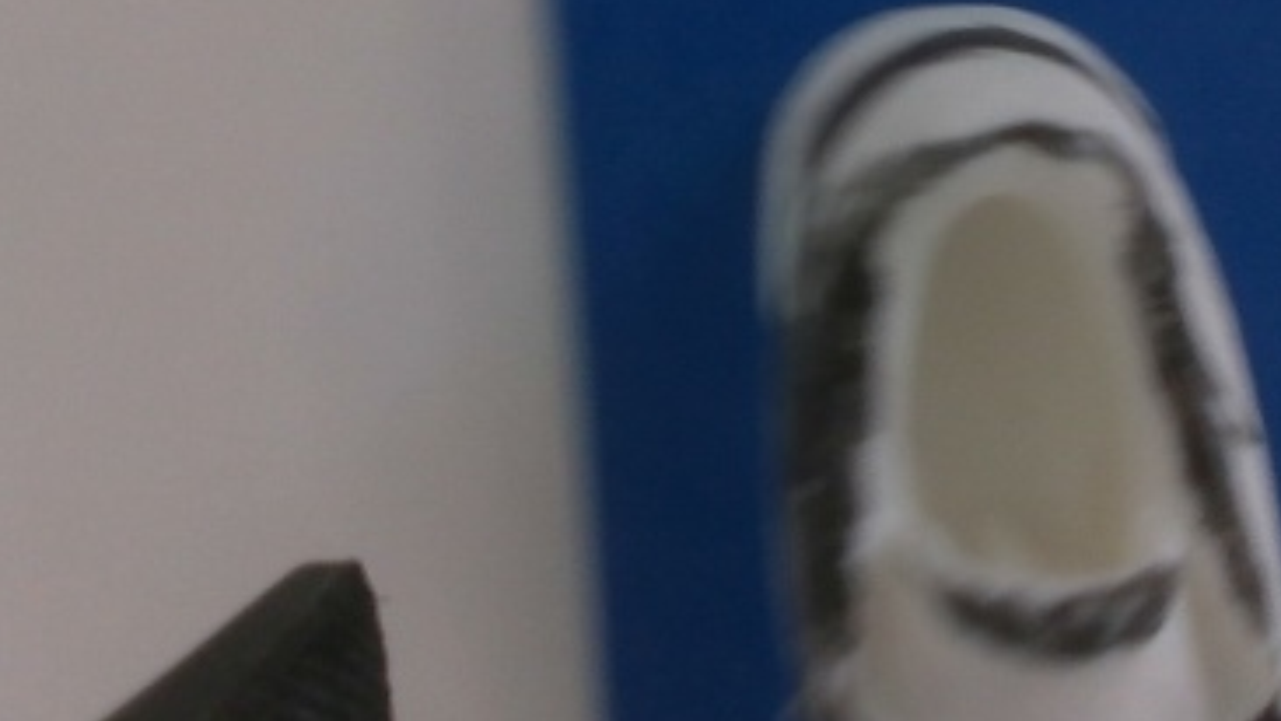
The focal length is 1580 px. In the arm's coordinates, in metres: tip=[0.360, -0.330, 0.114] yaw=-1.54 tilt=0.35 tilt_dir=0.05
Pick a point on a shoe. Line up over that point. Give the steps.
Shoe: at (1055, 680)
Going straight down, the gripper lands at: (874, 609)
Gap right in the image ≈ 0.016 m
Gap up in the image ≈ -0.006 m
Image right, in the arm's axes = (cos(yaw), sin(yaw)) = (cos(-1.54), sin(-1.54)) = (0.031, -1.000)
Image up, in the arm's axes = (-sin(yaw), cos(yaw)) = (1.000, 0.031)
Move = gap right * image right + gap up * image up = 0.016 * (0.031, -1.000) + (-0.006) * (1.000, 0.031) = (-0.006, -0.016) m
New position = tip + move = (0.360, -0.330) + (-0.006, -0.016) = (0.354, -0.346) m
Length of the move = sqrt((-0.006)^2 + (-0.016)^2) = 0.017 m
Already lined up (within 0.02 m)? 0.017 < 0.02, so yes
